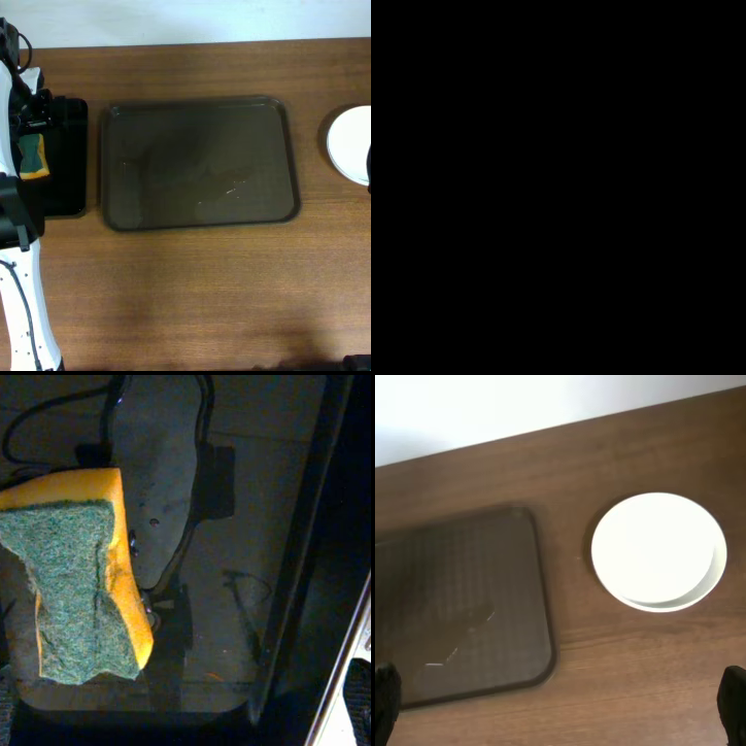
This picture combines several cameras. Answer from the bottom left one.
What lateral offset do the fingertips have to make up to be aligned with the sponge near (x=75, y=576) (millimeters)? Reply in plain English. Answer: Seen from the wrist camera, the sponge near (x=75, y=576) is offset from the fingertips by 43 millimeters to the left.
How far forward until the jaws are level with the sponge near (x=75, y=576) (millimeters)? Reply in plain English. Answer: The axial distance from the jaws to the sponge near (x=75, y=576) is 47 millimeters.
